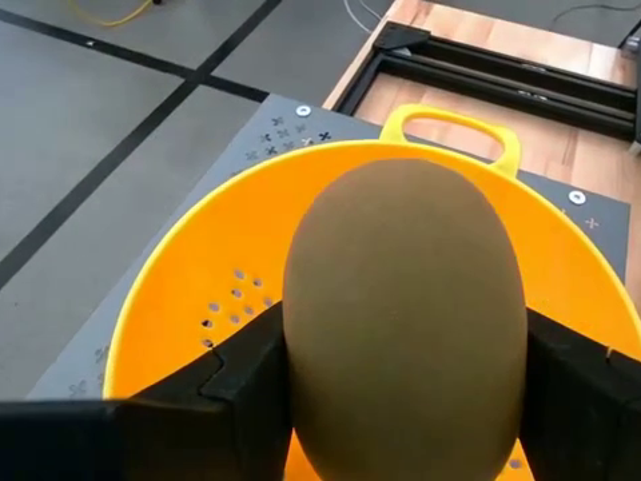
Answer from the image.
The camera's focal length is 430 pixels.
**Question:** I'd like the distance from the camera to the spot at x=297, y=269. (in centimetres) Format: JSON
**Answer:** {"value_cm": 8.4}

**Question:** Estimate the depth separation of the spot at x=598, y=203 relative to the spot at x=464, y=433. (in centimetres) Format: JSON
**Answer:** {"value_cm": 15.5}

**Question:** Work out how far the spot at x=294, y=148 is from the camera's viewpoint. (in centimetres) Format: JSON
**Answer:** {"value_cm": 25.5}

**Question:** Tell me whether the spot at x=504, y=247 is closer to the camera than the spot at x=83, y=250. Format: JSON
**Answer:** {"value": true}

